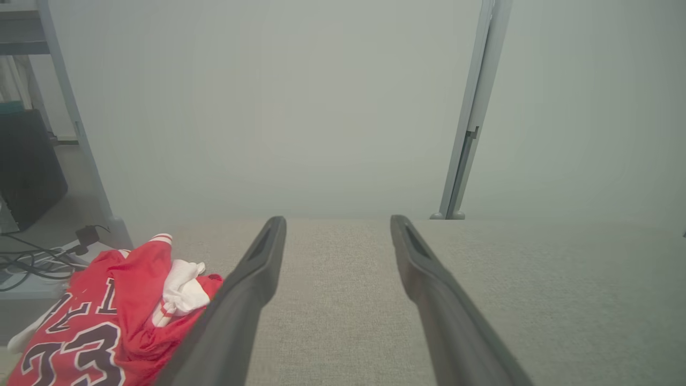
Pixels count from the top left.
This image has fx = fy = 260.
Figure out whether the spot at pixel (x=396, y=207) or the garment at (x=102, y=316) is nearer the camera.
The garment at (x=102, y=316).
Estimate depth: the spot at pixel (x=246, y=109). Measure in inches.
Roughly 25.7 in.
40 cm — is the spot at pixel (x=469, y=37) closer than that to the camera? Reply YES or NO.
NO.
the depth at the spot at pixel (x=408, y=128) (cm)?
Roughly 70.7 cm.
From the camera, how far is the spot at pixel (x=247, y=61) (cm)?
Roughly 60.8 cm.
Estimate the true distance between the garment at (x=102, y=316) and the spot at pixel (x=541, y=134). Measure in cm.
Roughly 98.9 cm.
